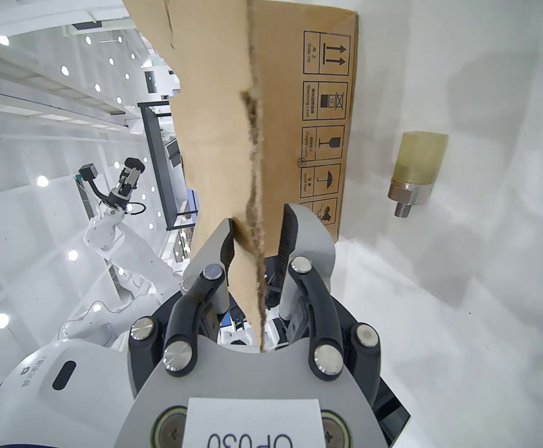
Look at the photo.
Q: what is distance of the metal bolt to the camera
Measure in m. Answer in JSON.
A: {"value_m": 0.124}
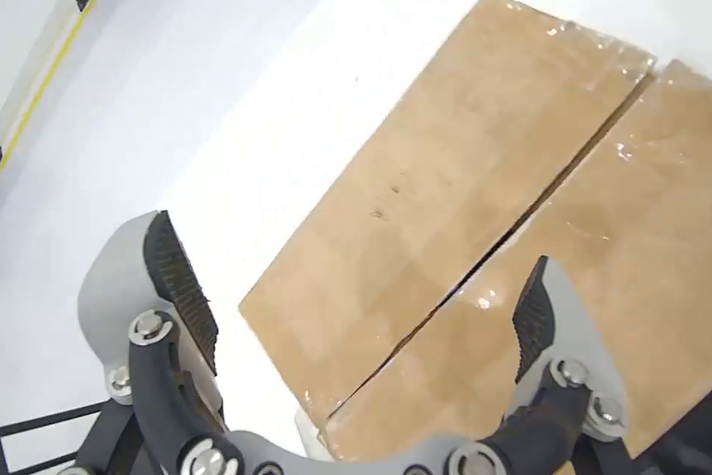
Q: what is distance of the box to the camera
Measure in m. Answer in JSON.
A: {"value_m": 0.218}
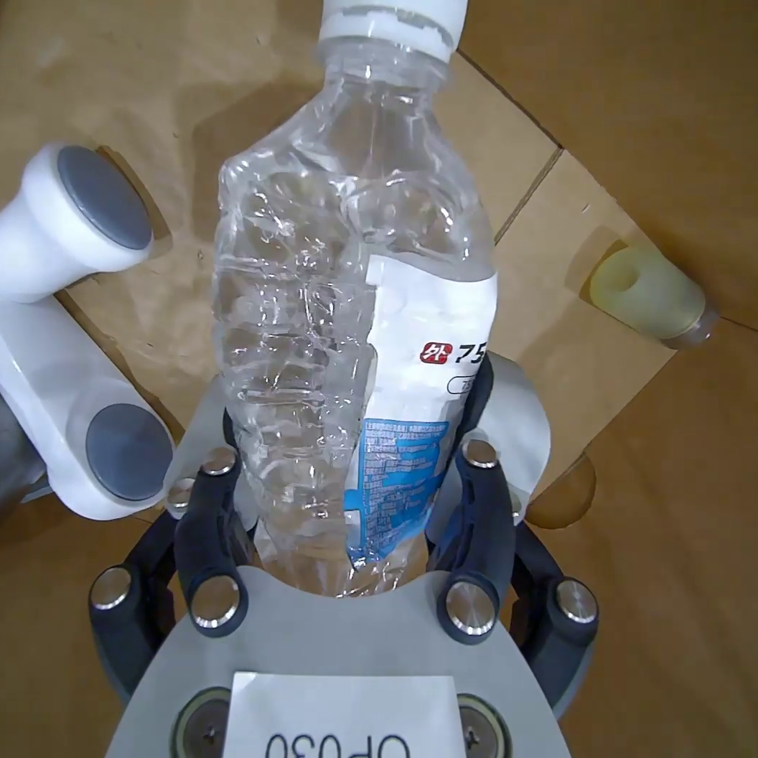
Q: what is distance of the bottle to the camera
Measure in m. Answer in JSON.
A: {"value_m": 0.079}
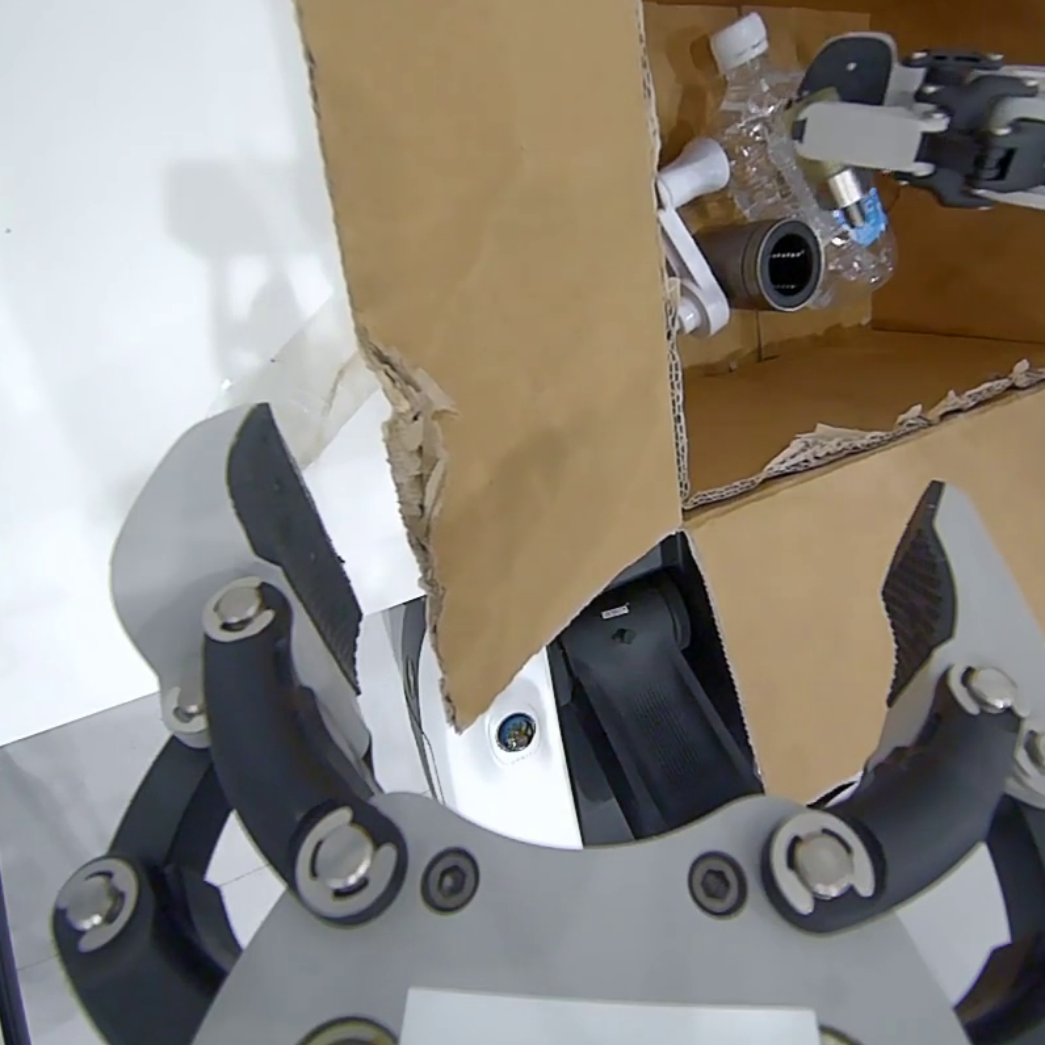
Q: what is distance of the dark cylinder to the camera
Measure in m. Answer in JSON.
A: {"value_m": 0.330}
